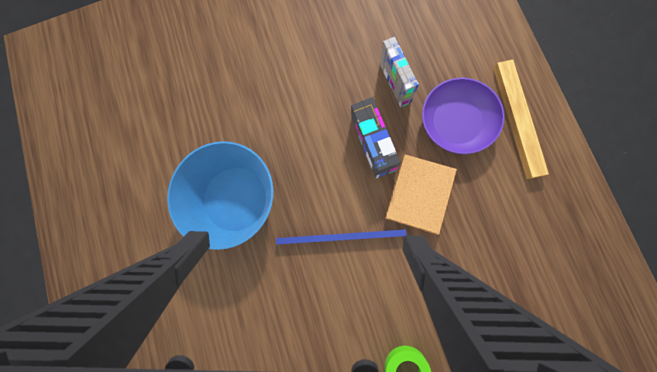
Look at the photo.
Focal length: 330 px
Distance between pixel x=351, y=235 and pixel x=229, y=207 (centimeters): 18.1
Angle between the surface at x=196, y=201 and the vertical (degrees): 23
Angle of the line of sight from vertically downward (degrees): 10
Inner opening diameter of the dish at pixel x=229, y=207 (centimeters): 13.6
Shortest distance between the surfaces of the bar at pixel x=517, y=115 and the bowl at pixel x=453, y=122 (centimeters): 2.0
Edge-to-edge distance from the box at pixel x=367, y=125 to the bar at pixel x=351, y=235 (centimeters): 7.5
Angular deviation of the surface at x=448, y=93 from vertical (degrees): 54
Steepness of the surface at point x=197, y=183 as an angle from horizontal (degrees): 67
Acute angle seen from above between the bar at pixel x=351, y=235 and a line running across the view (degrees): 4
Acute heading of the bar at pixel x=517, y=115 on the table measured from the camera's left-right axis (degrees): 79
